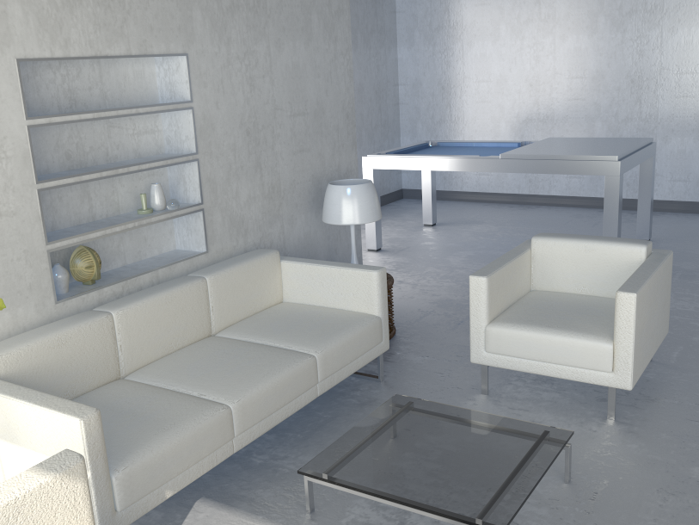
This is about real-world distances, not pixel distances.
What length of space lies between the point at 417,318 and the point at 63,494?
307 cm

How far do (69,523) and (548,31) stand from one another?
700 cm

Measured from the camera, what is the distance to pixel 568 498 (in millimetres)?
2801

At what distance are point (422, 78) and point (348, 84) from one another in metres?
3.89

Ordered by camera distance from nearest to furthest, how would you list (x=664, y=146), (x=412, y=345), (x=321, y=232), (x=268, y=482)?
(x=268, y=482) < (x=412, y=345) < (x=321, y=232) < (x=664, y=146)

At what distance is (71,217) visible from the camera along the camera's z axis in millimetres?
3435

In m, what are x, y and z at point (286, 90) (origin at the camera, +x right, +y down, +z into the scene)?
(-0.36, -0.98, 4.34)

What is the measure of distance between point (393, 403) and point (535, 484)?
2.64ft

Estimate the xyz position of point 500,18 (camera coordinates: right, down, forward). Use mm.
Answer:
(1562, -2518, 7934)

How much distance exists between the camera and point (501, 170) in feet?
19.0

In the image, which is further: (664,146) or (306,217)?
(664,146)

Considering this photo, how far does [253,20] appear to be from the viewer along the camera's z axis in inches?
159

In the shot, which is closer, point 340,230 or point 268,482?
point 268,482

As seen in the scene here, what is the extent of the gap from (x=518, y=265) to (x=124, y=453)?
220 cm

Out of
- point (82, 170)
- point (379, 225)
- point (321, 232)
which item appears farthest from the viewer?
point (379, 225)

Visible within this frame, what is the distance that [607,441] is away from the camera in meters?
3.19

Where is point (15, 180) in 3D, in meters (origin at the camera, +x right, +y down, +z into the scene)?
(-1.30, -0.32, 2.94)

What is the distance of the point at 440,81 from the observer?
333 inches

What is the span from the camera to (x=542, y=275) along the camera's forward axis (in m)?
4.00

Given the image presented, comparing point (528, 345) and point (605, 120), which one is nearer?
point (528, 345)

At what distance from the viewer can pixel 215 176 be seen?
3.90 m

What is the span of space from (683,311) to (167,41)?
11.1 ft

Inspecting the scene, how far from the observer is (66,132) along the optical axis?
3.37 meters
